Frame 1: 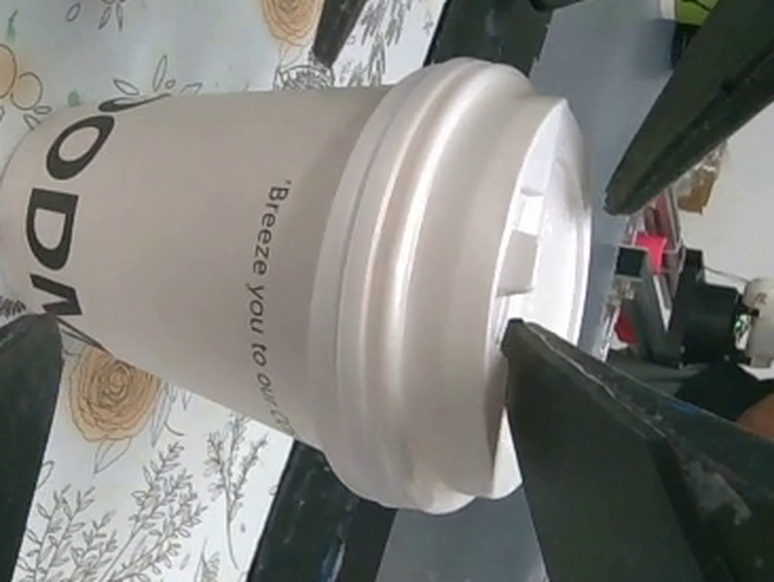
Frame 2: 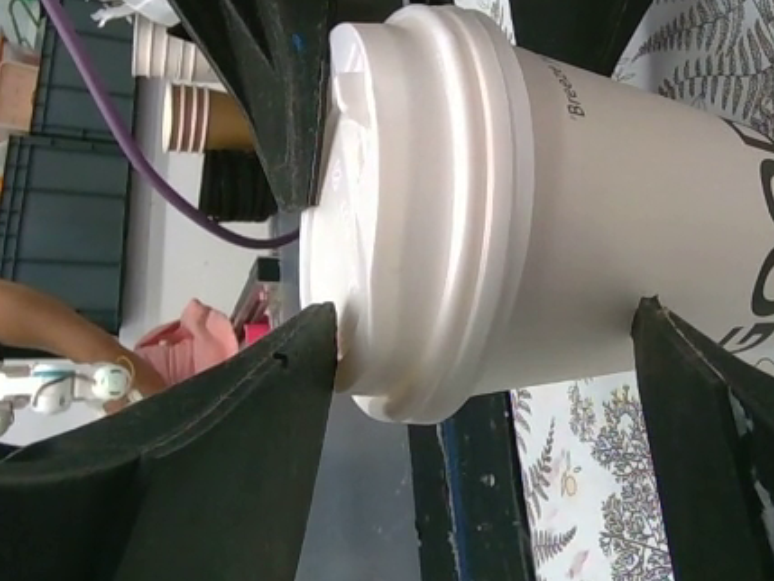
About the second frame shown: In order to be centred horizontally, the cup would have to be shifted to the left.
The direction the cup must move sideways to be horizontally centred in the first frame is right.
